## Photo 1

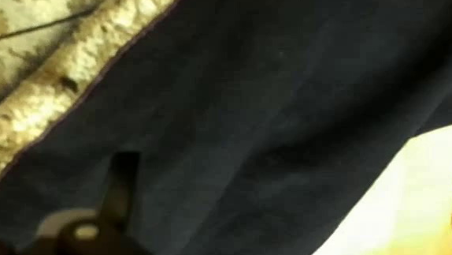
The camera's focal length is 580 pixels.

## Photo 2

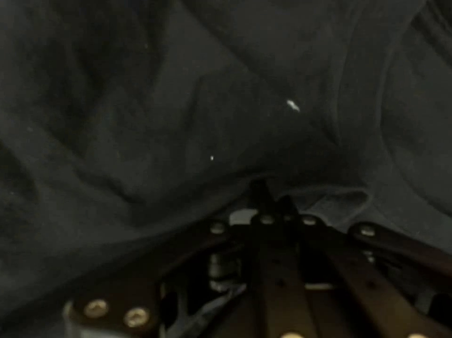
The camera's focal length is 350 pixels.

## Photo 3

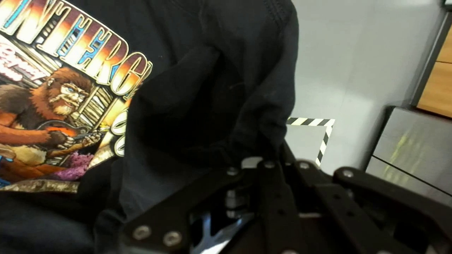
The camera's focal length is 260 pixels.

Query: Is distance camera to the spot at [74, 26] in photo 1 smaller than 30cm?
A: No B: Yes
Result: B
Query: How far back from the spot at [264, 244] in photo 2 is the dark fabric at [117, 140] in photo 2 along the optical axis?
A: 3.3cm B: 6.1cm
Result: B
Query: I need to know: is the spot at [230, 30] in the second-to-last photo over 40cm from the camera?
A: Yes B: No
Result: B
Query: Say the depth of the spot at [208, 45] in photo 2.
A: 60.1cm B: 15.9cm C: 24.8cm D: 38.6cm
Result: B
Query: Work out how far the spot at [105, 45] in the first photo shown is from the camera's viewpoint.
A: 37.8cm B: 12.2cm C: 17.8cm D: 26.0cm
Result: C
